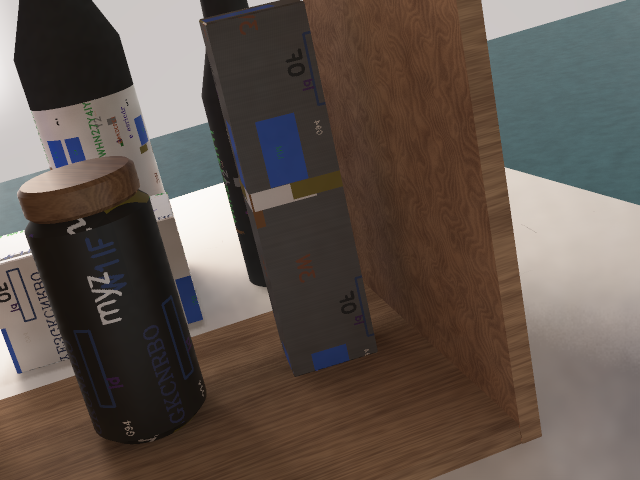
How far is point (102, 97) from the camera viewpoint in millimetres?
583

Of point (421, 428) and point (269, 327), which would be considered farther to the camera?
point (269, 327)

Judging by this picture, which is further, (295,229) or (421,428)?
(295,229)

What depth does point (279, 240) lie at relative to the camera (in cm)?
42.1

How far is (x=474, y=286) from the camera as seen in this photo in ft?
1.206

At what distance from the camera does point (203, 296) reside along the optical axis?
23.85 inches

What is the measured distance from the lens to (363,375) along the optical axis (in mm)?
433

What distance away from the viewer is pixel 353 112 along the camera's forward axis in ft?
1.502

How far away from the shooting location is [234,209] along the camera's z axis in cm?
58.6

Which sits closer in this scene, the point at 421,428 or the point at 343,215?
the point at 421,428

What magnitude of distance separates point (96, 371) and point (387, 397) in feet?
0.460

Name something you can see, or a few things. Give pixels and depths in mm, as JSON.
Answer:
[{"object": "jar", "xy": [113, 298], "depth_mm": 384}]

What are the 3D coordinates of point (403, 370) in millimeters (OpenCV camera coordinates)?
(43, 67, 430)

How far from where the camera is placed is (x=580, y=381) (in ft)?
1.327

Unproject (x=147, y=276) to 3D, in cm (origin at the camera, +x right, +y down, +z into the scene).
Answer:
(-8.1, 1.7, 39.2)

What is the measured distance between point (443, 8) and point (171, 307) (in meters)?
0.192

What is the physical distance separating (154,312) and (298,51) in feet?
0.462

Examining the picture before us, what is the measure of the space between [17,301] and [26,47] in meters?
0.175
